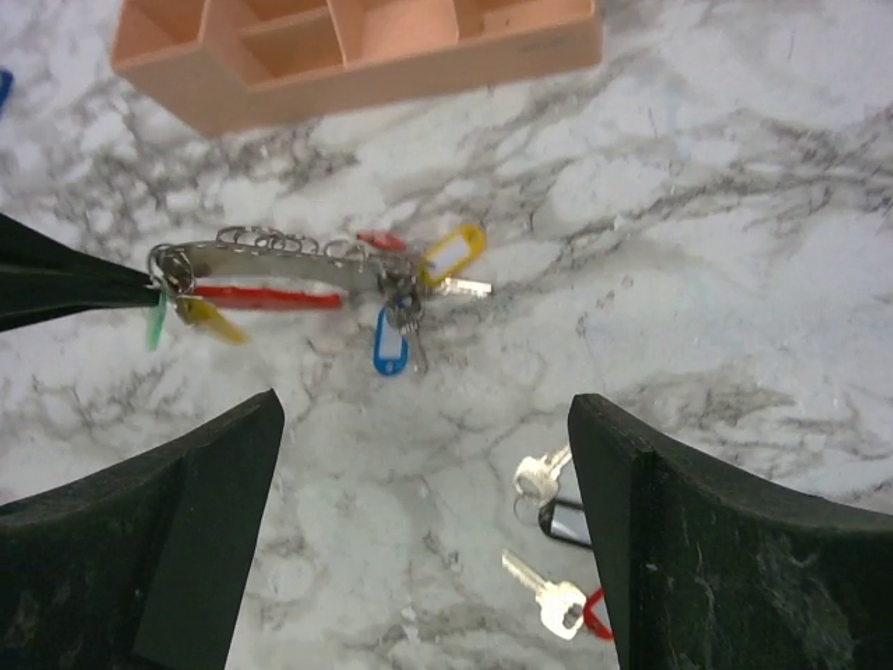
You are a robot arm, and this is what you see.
Prompt: With pixel rows counted downward from the top edge, which has the larger row number, the silver key seen at [535, 480] or the red tag seen at [596, 620]?
Response: the red tag

Prompt: If you guide a person sharing the camera's view toward the red tag seen at [596, 620] by clock directions, with 12 straight ahead, is it closer to 3 o'clock or 9 o'clock?
Response: 3 o'clock

Prompt: Is the red tag seen at [596, 620] lost if only the right half of the frame is kept?
Response: no

Prompt: Would the peach file organiser seen at [228, 63] have to move leftward in the picture to reach its centre?
Response: no

Prompt: From the camera's view, which side of the silver key seen at [535, 480], left or right, is farther from the gripper?
Response: right

